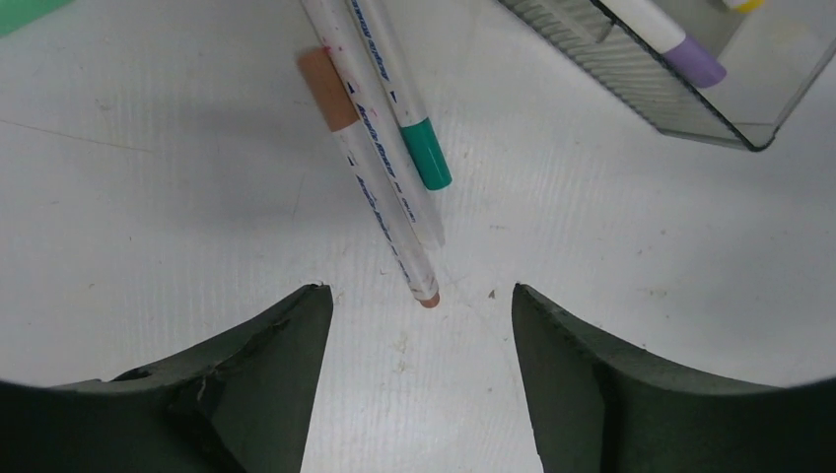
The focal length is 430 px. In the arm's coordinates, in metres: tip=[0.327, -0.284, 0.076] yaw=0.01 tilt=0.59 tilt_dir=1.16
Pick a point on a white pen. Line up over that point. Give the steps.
White pen: at (346, 127)
Where the gripper would land: (391, 242)
Offset right in the picture ≈ -0.016 m
Offset up in the picture ≈ 0.052 m
Picture right, in the arm's axes = (cos(yaw), sin(yaw)) = (cos(0.01), sin(0.01)) = (1.000, 0.010)
Picture up, in the arm's axes = (-sin(yaw), cos(yaw)) = (-0.010, 1.000)
Move = offset right * picture right + offset up * picture up = -0.016 * (1.000, 0.010) + 0.052 * (-0.010, 1.000) = (-0.017, 0.052) m
Goal = tip + move = (0.327, -0.284) + (-0.017, 0.052) = (0.310, -0.232) m
Length of the move = sqrt((-0.017)^2 + 0.052^2) = 0.055 m
Lined up already (within 0.02 m)? 0.055 >= 0.02, so no
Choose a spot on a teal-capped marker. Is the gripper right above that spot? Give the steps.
Teal-capped marker: at (373, 22)
Where the gripper would land: (391, 242)
Offset right in the picture ≈ -0.004 m
Offset up in the picture ≈ 0.092 m
Picture right, in the arm's axes = (cos(yaw), sin(yaw)) = (cos(0.01), sin(0.01)) = (1.000, 0.010)
Picture up, in the arm's axes = (-sin(yaw), cos(yaw)) = (-0.010, 1.000)
Move = offset right * picture right + offset up * picture up = -0.004 * (1.000, 0.010) + 0.092 * (-0.010, 1.000) = (-0.005, 0.092) m
Goal = tip + move = (0.327, -0.284) + (-0.005, 0.092) = (0.322, -0.192) m
Length of the move = sqrt((-0.005)^2 + 0.092^2) = 0.092 m
Lined up (within 0.02 m)? 0.092 >= 0.02, so no
